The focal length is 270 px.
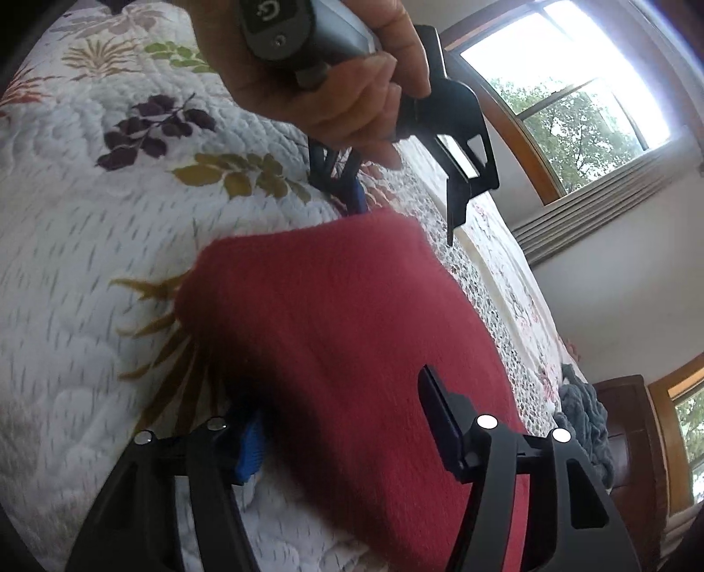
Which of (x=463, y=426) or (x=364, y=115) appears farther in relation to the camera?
(x=364, y=115)

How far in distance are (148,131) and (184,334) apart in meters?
0.11

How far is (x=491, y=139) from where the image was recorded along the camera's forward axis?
1.47m

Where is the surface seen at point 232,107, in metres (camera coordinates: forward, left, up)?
(0.140, 0.084, 0.136)

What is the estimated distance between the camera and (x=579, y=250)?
136.0 centimetres

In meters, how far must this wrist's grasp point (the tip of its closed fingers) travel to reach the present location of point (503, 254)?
0.66

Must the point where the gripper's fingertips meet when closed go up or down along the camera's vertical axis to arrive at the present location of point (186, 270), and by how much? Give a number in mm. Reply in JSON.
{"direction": "up", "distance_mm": 49}

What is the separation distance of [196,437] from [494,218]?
102.1cm

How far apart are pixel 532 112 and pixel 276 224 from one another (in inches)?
85.02

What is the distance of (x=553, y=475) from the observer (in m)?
0.05

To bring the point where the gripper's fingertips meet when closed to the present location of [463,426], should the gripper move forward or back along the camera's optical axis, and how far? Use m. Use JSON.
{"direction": "back", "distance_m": 0.055}

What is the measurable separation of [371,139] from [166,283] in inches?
5.25

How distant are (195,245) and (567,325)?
2305mm

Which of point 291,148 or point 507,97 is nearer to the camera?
point 291,148

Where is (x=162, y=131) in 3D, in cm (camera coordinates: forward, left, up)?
(9.6, 10.1, 9.1)

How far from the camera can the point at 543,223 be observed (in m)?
1.41

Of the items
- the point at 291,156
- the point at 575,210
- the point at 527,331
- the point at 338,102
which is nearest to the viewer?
the point at 338,102

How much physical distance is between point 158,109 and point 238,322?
5.45 inches

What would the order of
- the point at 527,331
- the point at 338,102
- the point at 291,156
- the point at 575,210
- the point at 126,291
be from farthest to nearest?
1. the point at 575,210
2. the point at 527,331
3. the point at 291,156
4. the point at 338,102
5. the point at 126,291

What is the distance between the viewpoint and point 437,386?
9.6 centimetres

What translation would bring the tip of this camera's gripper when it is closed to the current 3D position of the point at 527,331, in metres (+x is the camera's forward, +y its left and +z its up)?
(0.351, -0.367, -0.027)

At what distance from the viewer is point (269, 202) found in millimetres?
136

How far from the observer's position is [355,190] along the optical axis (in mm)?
196

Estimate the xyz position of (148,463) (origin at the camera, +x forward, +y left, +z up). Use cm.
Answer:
(4.7, 5.4, -4.3)

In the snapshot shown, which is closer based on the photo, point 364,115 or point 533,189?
point 364,115

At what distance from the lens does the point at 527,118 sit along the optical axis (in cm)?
129.6

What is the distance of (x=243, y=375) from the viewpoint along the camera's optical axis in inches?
3.69
